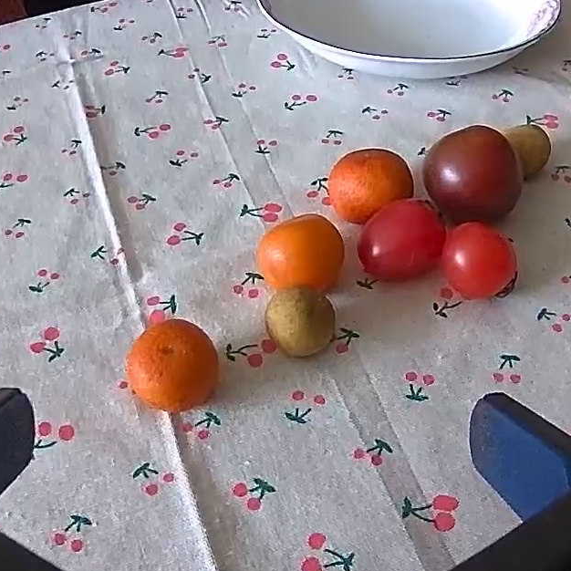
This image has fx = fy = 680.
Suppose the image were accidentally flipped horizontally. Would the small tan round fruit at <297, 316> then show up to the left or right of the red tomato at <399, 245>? Right.
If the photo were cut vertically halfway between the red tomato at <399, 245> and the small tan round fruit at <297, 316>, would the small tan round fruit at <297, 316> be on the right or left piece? Left.
